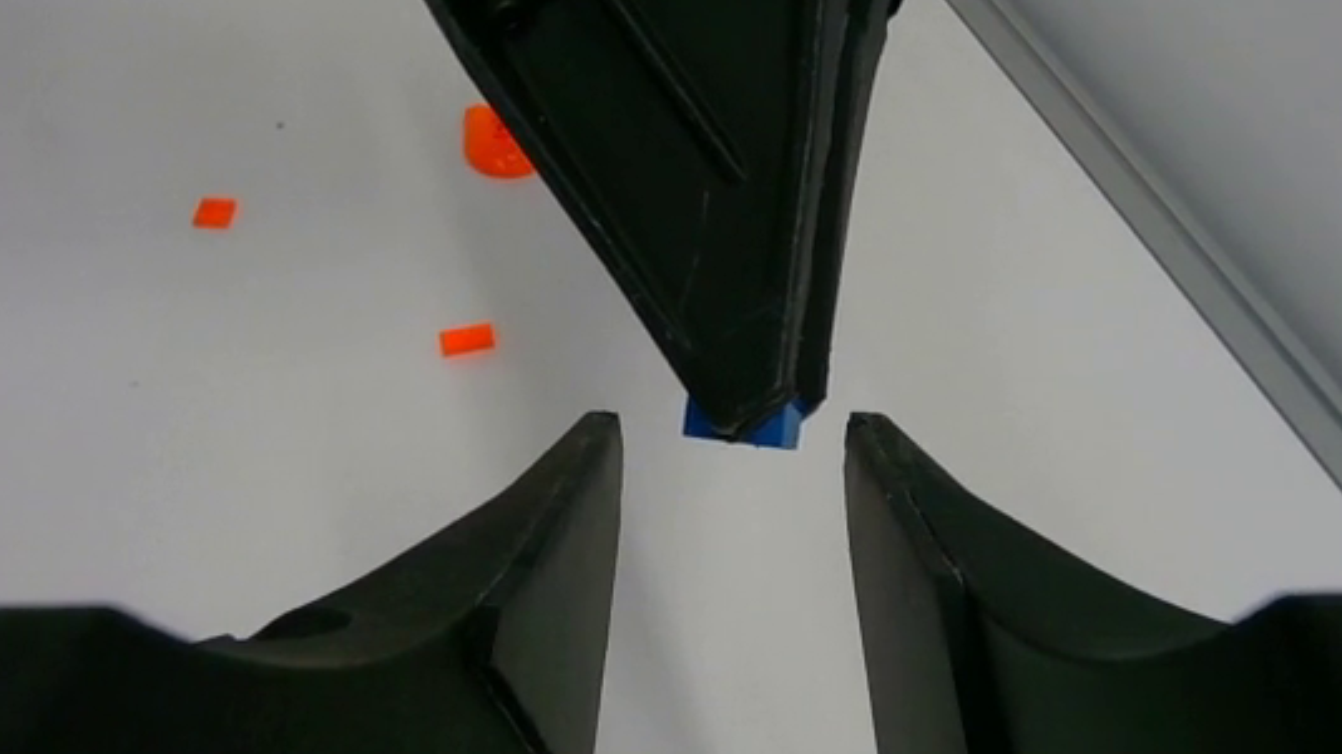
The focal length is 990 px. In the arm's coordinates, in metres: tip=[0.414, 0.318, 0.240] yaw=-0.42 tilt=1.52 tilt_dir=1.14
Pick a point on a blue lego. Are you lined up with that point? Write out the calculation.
Blue lego: pixel (750, 426)
Going straight down, the gripper lands at: (731, 444)
Gap right in the picture: about 0.002 m
Gap up in the picture: about -0.001 m
Picture right, in the arm's axes = (cos(yaw), sin(yaw)) = (cos(-0.42), sin(-0.42)) = (0.913, -0.408)
Picture up, in the arm's axes = (-sin(yaw), cos(yaw)) = (0.408, 0.913)
Move = gap right * picture right + gap up * picture up = 0.002 * (0.913, -0.408) + (-0.001) * (0.408, 0.913) = (0.001, -0.002) m
Goal = tip + move = (0.414, 0.318) + (0.001, -0.002) = (0.415, 0.316) m
Length of the move = sqrt(0.001^2 + (-0.002)^2) = 0.002 m
Lined up (within 0.02 m)? 0.002 < 0.02, so yes
